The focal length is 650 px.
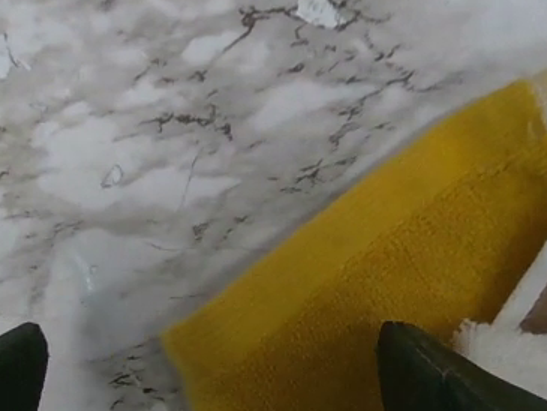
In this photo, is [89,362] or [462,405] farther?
[89,362]

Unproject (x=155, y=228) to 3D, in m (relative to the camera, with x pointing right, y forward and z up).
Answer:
(-0.030, 0.164, -0.006)

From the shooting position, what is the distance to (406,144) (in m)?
0.166

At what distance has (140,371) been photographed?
0.536ft

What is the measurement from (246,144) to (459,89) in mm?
55

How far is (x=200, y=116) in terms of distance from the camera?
0.543 feet

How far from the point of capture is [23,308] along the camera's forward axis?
0.535 ft

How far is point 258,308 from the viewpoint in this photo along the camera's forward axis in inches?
6.30

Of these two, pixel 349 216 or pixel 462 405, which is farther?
pixel 349 216

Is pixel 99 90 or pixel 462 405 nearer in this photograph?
pixel 462 405

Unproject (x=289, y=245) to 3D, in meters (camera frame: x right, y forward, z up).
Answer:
(0.004, 0.161, -0.010)

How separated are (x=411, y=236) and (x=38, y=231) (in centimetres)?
9.4

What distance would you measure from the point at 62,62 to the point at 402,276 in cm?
10.1

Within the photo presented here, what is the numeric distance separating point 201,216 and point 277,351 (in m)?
0.039

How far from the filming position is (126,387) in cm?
16.3

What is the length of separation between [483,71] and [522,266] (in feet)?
0.162

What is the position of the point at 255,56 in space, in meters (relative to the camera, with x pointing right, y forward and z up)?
(-0.005, 0.166, 0.037)

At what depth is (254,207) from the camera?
16.5cm

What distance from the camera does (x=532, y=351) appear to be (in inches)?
5.86

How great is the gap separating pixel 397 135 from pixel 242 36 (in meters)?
0.046

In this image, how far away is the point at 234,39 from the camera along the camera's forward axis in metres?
0.166
